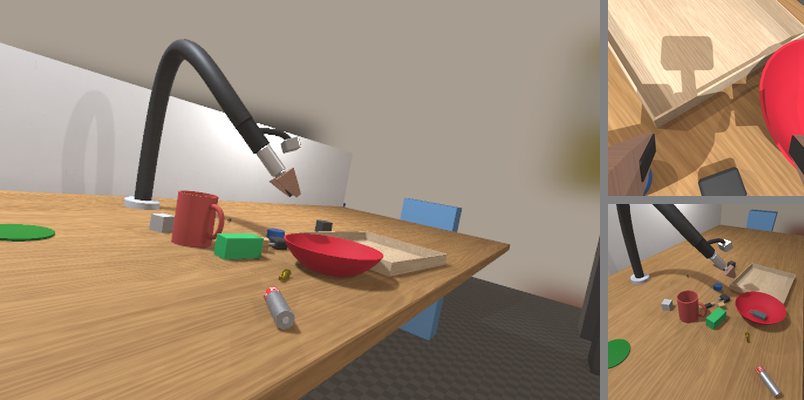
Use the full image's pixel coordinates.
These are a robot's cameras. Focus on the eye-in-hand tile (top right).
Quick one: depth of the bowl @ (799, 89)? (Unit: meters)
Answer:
approx. 0.244 meters
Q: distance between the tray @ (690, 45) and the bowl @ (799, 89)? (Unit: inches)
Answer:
approx. 6.2 inches
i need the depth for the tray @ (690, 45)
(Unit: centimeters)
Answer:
approx. 25.5 centimeters
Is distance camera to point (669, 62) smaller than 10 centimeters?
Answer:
nope
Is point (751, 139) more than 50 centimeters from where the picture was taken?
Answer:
nope
